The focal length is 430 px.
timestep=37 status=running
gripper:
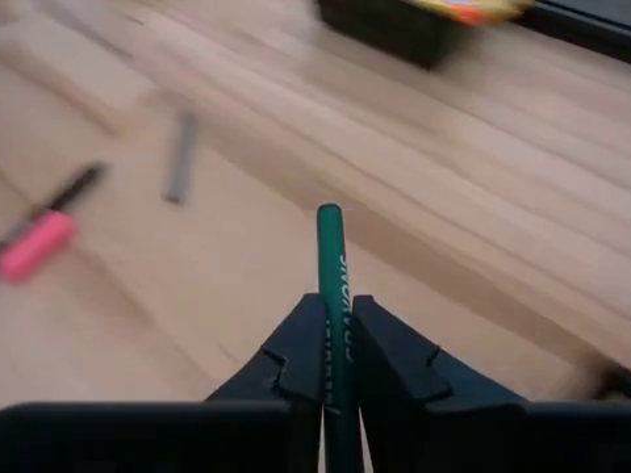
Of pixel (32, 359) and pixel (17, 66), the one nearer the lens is pixel (32, 359).
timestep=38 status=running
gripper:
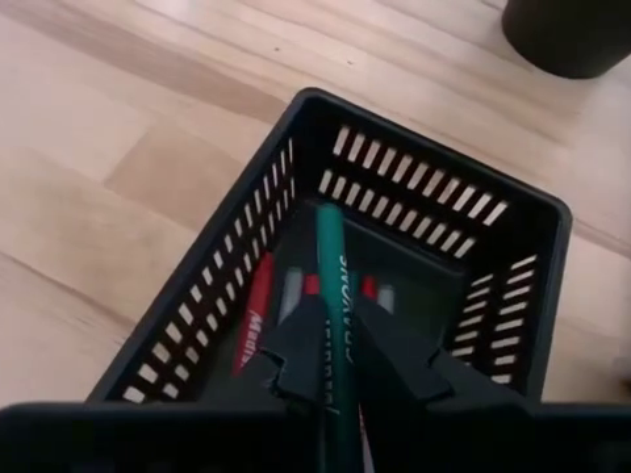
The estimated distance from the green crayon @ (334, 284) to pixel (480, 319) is 9.4 centimeters.
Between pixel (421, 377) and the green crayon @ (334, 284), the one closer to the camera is pixel (421, 377).
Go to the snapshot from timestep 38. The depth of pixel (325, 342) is 8.8 centimeters.
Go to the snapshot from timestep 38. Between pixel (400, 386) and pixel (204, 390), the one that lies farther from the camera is pixel (204, 390).
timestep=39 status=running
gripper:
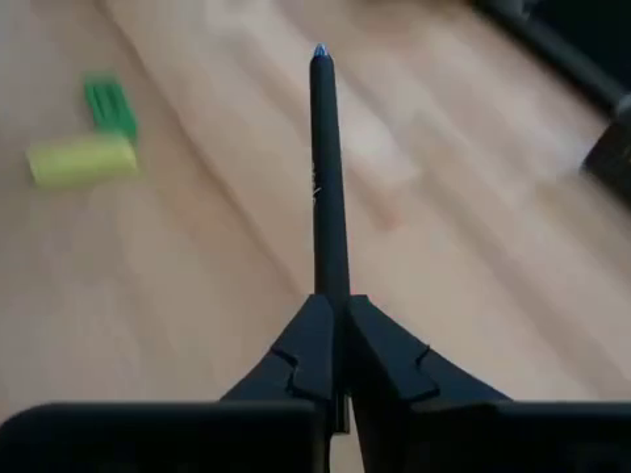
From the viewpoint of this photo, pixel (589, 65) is 43.8 centimeters away.
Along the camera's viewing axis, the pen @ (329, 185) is 12.5 centimeters out.
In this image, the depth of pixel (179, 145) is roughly 24.6 centimeters.
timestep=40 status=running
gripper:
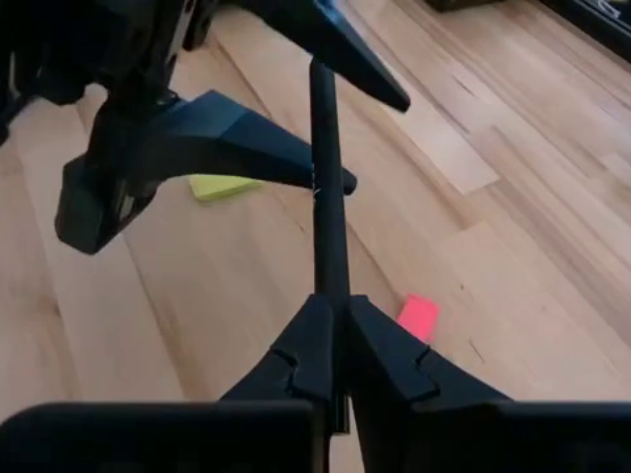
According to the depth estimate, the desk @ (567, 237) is 31.3 centimeters from the camera.
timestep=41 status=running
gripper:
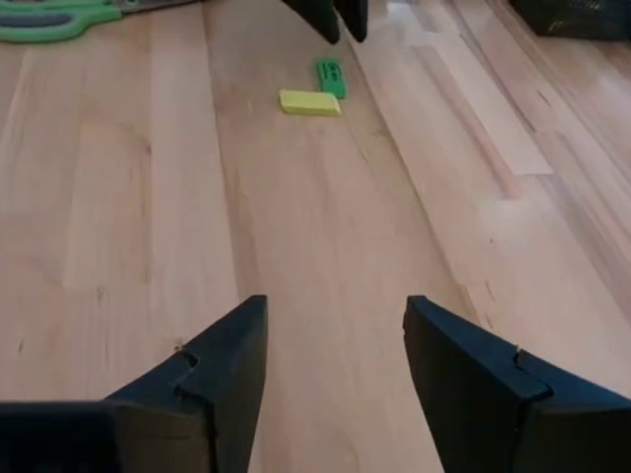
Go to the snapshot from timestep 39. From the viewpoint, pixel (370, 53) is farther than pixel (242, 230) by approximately 14.3 centimeters.
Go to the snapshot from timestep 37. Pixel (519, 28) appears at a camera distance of 38.3 centimeters.
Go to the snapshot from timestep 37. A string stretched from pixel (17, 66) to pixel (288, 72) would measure 24.7 centimeters.
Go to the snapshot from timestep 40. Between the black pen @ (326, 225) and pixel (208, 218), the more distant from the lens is pixel (208, 218).
